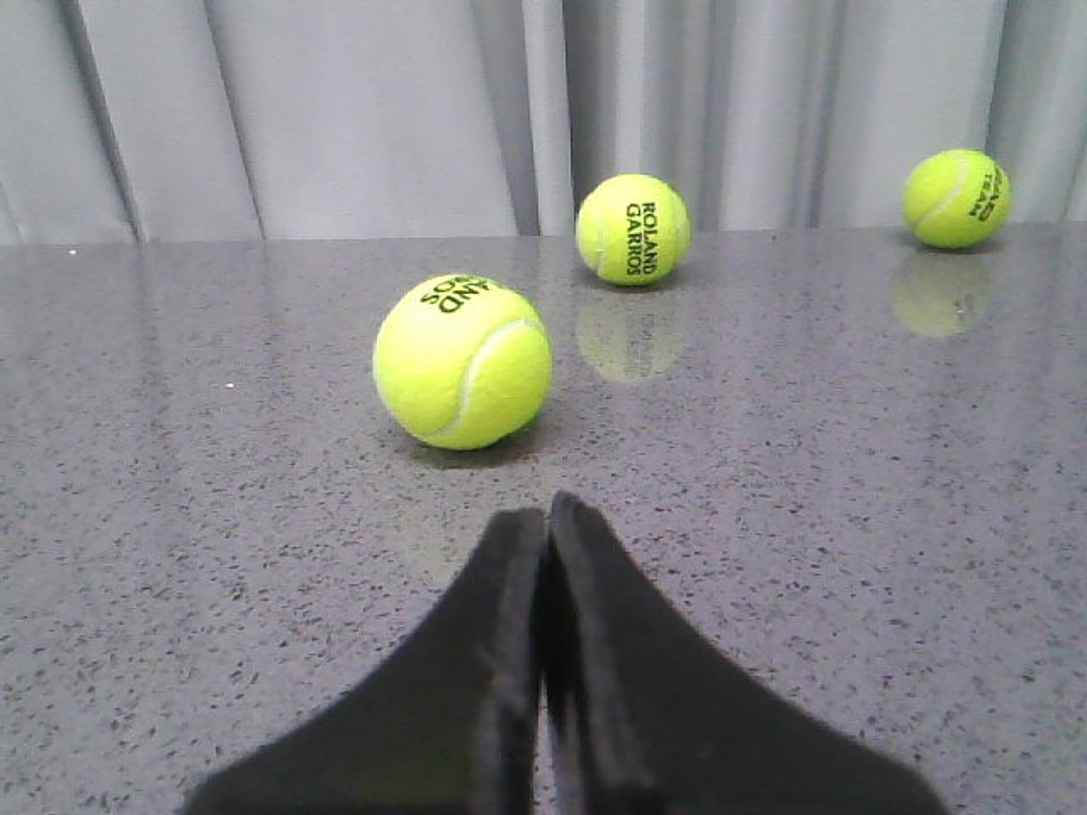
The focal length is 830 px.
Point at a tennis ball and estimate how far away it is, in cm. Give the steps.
Position in the image: (462, 348)
Edge pixels: (384, 404), (539, 316)
Span in the image = √((539 − 384)² + (404 − 316)²) = 178 px
Real span ≈ 6.7 cm
Depth = focal length × real span ÷ span in the image = 830 × 6.7 ÷ 178 = 31.2 cm
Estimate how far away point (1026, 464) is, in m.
0.307
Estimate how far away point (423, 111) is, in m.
0.609
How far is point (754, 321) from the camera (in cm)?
45.4
